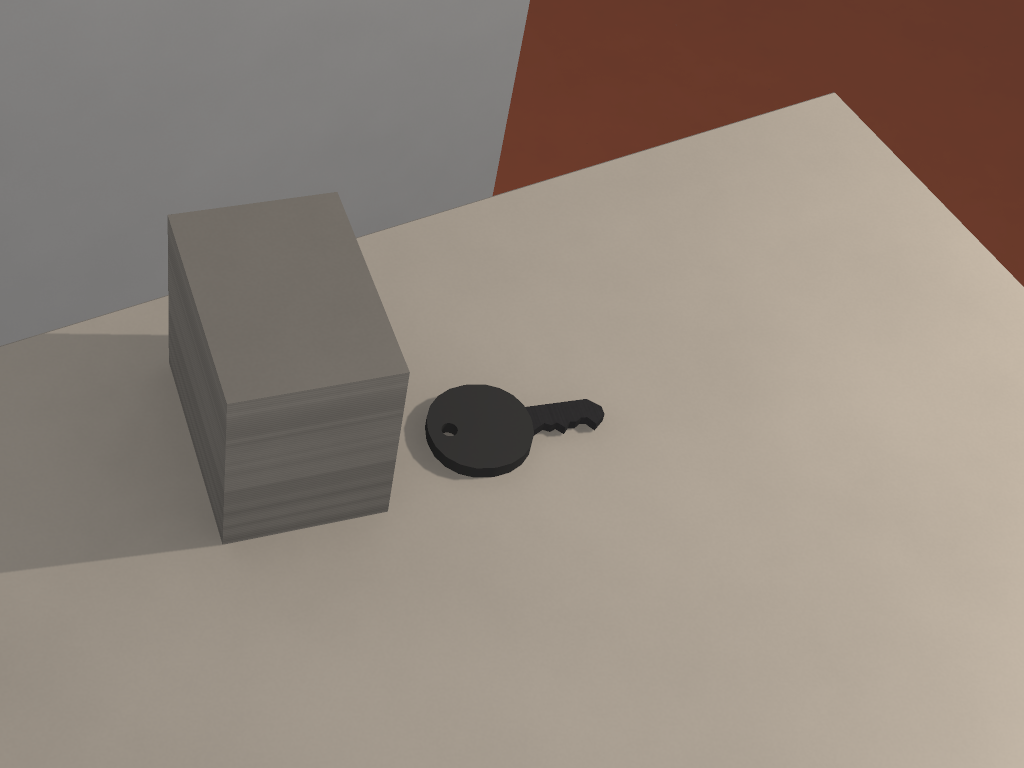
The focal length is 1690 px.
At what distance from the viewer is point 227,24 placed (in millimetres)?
606

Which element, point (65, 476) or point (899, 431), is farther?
point (899, 431)

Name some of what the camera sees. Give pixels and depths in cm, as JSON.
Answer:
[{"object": "block", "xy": [283, 365], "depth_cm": 35.0}]

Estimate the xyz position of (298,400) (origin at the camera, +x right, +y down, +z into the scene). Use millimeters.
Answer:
(-44, 3, 348)

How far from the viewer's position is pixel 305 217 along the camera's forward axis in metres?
0.378

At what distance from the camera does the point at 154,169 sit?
0.639 m

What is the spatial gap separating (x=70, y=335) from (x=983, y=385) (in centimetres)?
23.5

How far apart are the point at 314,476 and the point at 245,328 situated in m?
0.038

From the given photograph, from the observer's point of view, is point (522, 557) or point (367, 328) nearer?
point (367, 328)

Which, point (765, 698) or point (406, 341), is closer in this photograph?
point (765, 698)

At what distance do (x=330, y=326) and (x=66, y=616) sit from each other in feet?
0.276

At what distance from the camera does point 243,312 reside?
35.7 centimetres

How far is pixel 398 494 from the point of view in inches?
15.55

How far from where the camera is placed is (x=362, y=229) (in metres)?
0.731

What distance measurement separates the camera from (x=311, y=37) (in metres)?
0.632

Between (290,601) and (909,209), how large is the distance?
223 mm

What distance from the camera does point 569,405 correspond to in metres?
0.416

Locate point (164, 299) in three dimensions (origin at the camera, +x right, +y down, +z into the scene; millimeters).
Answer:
(-87, -21, 423)
